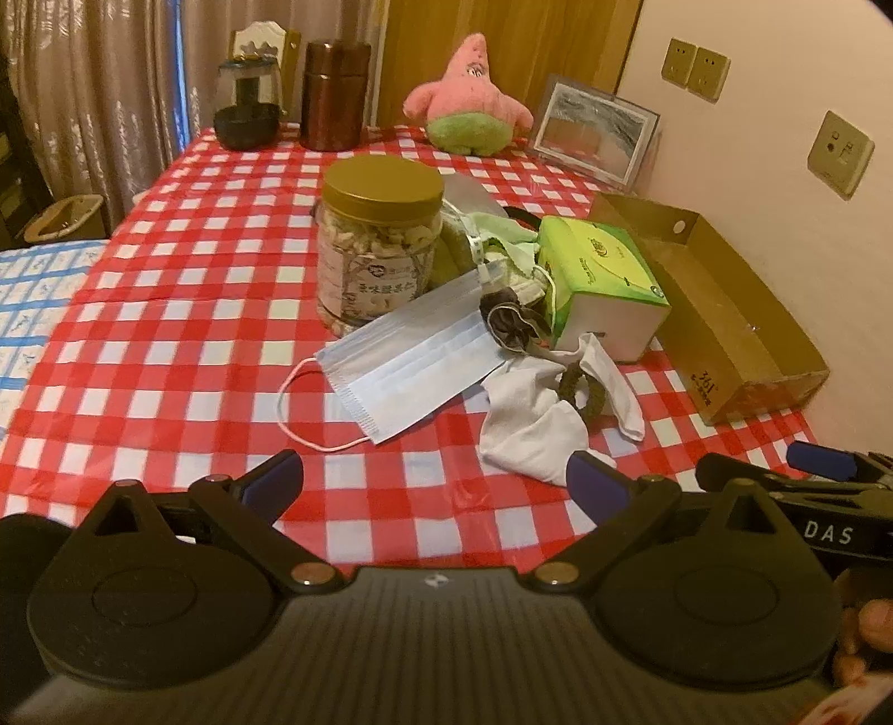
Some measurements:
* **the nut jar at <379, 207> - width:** 90 millimetres.
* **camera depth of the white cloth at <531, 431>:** 290 millimetres.
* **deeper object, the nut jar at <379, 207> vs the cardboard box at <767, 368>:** The cardboard box.
